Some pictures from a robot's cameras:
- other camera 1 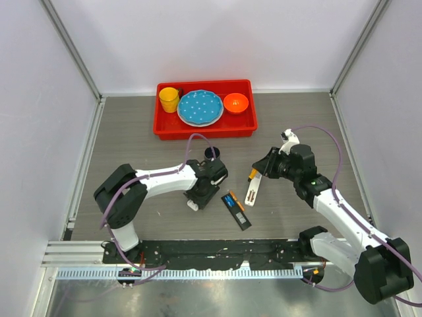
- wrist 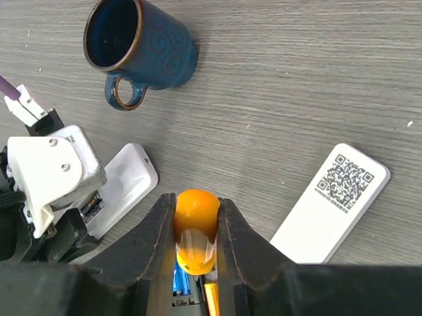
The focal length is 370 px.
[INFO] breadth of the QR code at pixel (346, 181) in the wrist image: 25 mm
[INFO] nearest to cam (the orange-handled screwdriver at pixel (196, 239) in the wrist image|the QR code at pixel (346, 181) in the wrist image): the orange-handled screwdriver
